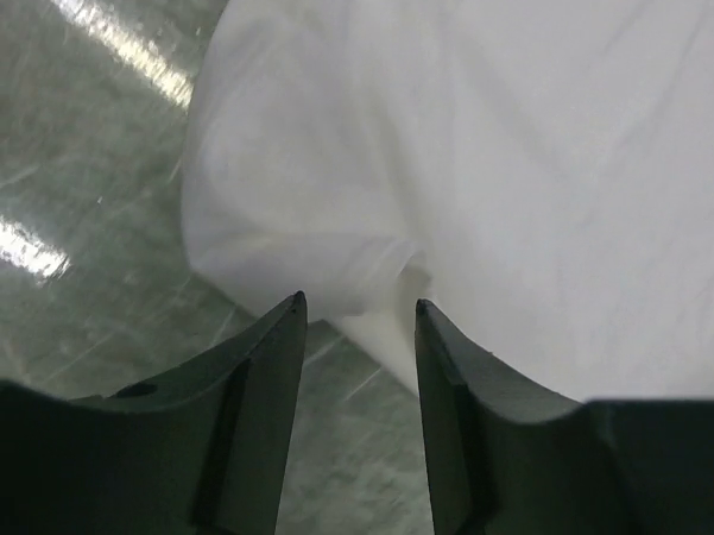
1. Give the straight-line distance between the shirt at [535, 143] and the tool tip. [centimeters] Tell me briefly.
The Euclidean distance from the gripper fingertips to the shirt at [535, 143] is 15.8 cm.
